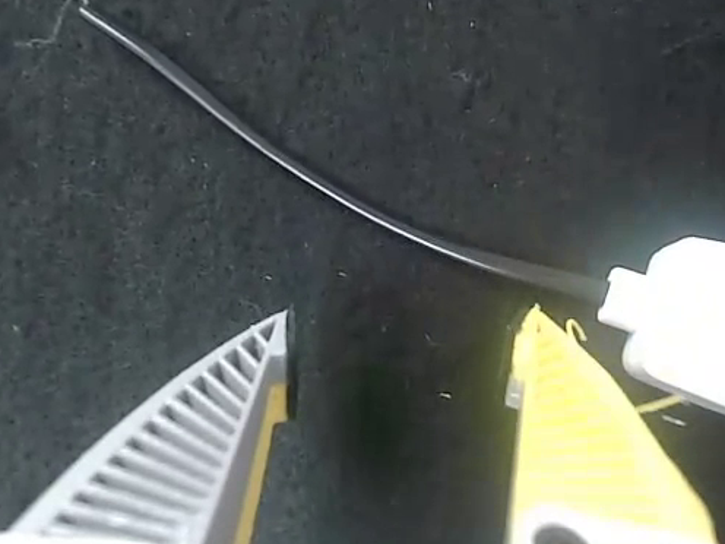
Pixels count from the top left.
(1) For this image, determine the depth of the point at [581, 157]. Give it in centimetres.
Solution: 14.1 cm
(2) For this image, determine the depth of the point at [683, 278]. Give it in centimetres.
Solution: 12.1 cm
(3) For this image, determine the depth of the point at [488, 82]. Give it in centimetres.
Solution: 14.5 cm
(4) For this image, determine the depth of the point at [553, 304]. Give it in centimetres.
Solution: 13.7 cm
